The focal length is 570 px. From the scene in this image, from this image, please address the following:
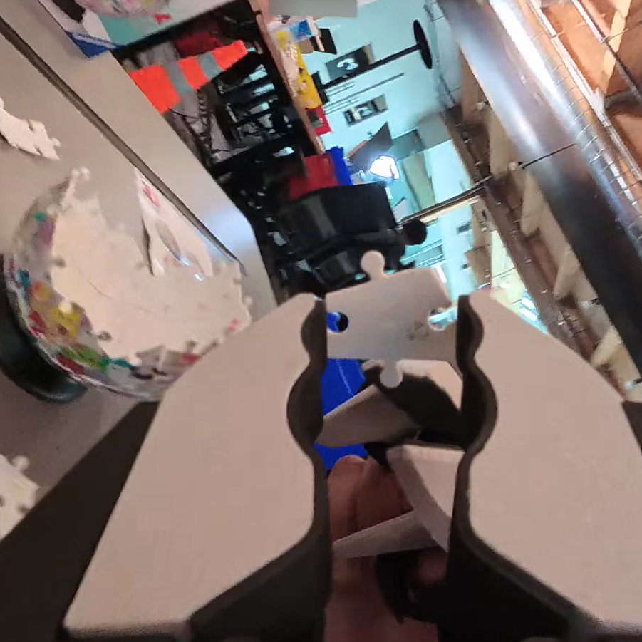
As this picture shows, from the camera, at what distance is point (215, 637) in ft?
0.210

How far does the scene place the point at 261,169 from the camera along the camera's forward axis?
3.811 meters

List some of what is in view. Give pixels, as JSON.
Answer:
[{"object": "puzzle ball", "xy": [107, 296]}]

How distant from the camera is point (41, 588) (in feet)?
0.227

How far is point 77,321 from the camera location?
0.284m

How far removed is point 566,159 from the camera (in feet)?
15.715

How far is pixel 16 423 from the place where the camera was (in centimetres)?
30.3

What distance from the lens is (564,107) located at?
4379 millimetres
